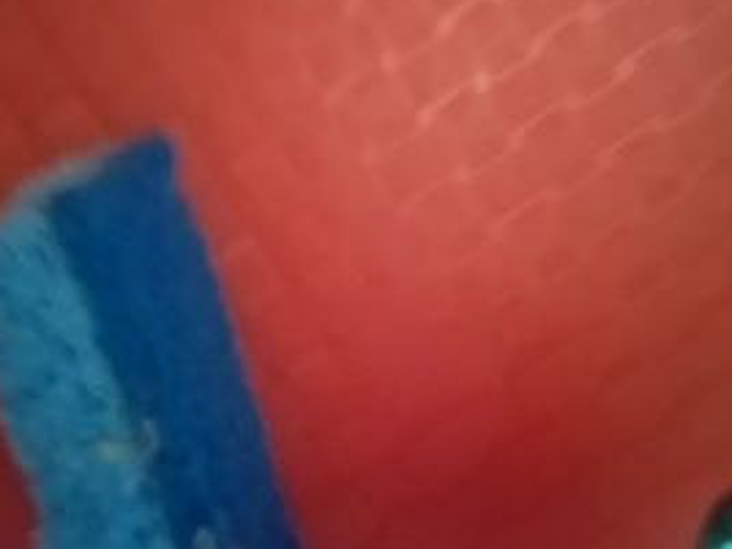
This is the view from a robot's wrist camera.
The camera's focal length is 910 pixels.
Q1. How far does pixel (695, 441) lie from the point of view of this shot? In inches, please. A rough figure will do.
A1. 5 inches

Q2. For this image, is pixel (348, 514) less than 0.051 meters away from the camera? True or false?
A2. False

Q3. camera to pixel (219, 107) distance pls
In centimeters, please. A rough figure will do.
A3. 11 centimeters

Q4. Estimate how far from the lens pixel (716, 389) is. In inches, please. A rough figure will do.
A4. 5 inches

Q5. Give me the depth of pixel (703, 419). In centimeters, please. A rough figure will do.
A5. 12 centimeters

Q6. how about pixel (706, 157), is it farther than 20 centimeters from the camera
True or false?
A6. False

